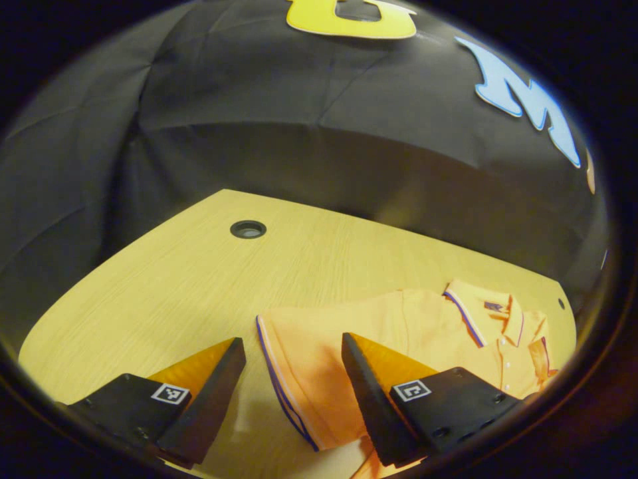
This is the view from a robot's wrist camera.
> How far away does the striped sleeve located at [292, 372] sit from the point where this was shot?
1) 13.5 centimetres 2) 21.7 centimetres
1
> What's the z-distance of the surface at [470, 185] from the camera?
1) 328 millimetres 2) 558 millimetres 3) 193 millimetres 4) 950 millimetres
1
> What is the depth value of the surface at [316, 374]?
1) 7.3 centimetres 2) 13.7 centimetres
2
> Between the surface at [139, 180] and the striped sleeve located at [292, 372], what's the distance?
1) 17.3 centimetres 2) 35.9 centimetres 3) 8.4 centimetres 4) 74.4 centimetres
4
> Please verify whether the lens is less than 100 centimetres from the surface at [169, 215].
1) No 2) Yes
2
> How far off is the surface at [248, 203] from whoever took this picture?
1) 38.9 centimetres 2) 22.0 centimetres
1
